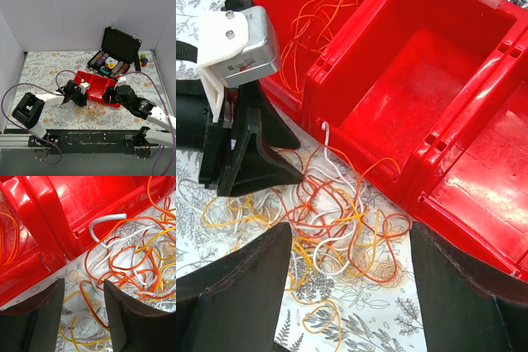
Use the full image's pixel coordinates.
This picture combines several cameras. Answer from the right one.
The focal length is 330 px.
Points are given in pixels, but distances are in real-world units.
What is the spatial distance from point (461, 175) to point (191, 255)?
31.8 cm

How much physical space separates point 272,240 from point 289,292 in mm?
251

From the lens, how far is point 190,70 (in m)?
0.44

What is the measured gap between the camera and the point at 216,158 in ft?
0.88

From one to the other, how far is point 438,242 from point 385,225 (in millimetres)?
216

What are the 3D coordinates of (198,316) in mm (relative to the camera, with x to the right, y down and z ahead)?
(-29, 27, 61)

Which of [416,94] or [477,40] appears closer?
[477,40]

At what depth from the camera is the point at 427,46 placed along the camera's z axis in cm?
35.2

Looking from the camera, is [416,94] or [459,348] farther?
[416,94]

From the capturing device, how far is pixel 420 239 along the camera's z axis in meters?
0.13

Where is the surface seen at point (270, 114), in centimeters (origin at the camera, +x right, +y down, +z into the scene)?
(-7.9, -5.9, 31.9)

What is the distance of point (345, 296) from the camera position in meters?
0.33

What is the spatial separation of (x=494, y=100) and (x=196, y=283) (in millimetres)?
260

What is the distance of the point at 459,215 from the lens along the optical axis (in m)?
0.31

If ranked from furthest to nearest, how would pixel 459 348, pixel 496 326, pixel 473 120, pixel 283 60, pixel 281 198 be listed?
1. pixel 283 60
2. pixel 281 198
3. pixel 473 120
4. pixel 459 348
5. pixel 496 326

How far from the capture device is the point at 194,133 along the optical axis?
10.03 inches

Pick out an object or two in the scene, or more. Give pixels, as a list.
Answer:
- cables [342, 218]

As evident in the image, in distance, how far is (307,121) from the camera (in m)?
0.33
